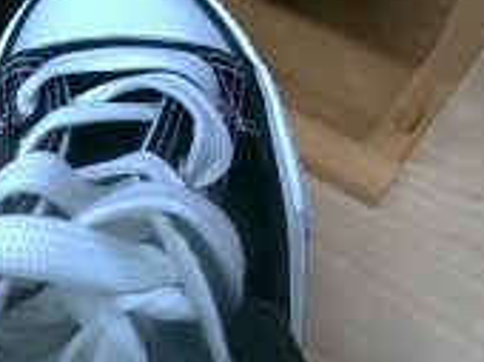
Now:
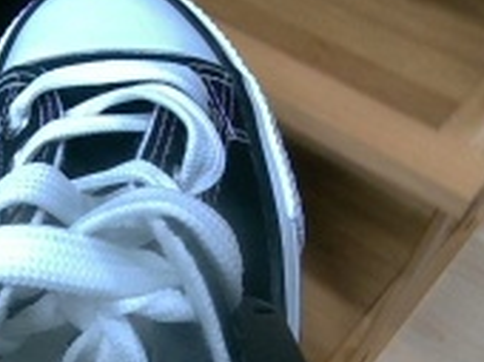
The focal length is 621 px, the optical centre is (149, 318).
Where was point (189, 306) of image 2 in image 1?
moved
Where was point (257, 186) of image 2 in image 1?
moved
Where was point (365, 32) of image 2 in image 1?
out of view
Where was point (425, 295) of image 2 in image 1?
out of view
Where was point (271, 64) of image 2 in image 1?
out of view
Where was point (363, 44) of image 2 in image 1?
out of view
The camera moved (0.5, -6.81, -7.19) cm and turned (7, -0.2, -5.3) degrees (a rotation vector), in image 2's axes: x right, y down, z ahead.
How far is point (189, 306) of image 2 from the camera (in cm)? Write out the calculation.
Same point in image 1: it moved, so can't triangulate
Depth by eye ≈ 10.6 cm
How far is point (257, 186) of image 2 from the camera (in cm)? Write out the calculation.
Same point in image 1: it moved, so can't triangulate
Depth by eye ≈ 14.7 cm
